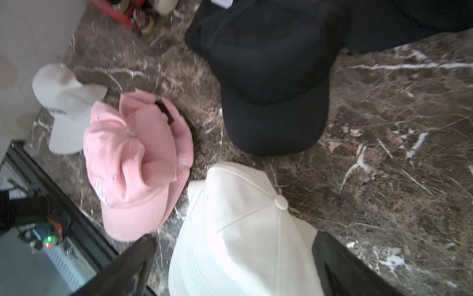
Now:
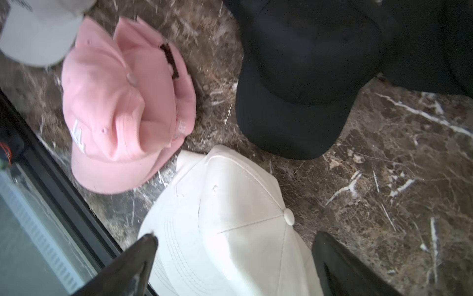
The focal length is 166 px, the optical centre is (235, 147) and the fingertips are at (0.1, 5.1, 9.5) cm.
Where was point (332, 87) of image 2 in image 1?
[297, 76]
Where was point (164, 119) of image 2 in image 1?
[165, 157]
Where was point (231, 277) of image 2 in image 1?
[232, 273]
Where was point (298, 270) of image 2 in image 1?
[299, 250]
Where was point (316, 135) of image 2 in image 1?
[303, 125]
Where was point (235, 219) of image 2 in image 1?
[226, 217]
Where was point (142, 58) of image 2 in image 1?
[140, 116]
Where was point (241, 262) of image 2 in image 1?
[237, 255]
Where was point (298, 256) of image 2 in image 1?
[298, 237]
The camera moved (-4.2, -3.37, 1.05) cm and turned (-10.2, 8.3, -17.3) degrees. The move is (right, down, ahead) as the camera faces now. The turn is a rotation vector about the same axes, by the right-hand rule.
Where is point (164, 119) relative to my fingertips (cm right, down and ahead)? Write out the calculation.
In image 1: (165, 157)
Lens distortion: small
Without the rotation = (165, 157) rotated by (10.2, -8.3, 17.3) degrees = (138, 100)
Shift in x = 138 − 164 = -26 px
Pixels from centre = 138 − 235 = -97 px
Depth = (focal length × move right − pixels from centre × move ahead) / shift = (166 × (-4.2) − (-97) × 1.05) / (-26) = (-697.2 − (-101.85)) / (-26) = -595.35 / (-26) = 22.9 cm
Right of the camera ≈ -9.8 cm
Down from the camera ≈ -3.5 cm
From the fingertips = (right, down, depth) − fingertips = (-9.8, -3.5, 22.9) − (0.1, 5.1, 9.5) = (-9.9, -8.6, 13.4) cm
Between the fingers? no
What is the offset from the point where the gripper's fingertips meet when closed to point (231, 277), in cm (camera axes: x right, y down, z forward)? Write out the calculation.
In image 1: (232, 273)
Lens distortion: small
Without the rotation = (232, 273) rotated by (10.2, -8.3, 17.3) degrees = (179, 225)
Shift in x = 179 − 231 = -52 px
Pixels from centre = 179 − 235 = -56 px
Depth = (focal length × move right − pixels from centre × move ahead) / shift = (166 × (-4.2) − (-56) × 1.05) / (-52) = (-697.2 − (-58.8)) / (-52) = -638.4 / (-52) = 12.3 cm
Right of the camera ≈ -0.3 cm
Down from the camera ≈ 9.0 cm
From the fingertips = (right, down, depth) − fingertips = (-0.3, 9.0, 12.3) − (0.1, 5.1, 9.5) = (-0.4, 3.9, 2.8) cm
Between the fingers? no
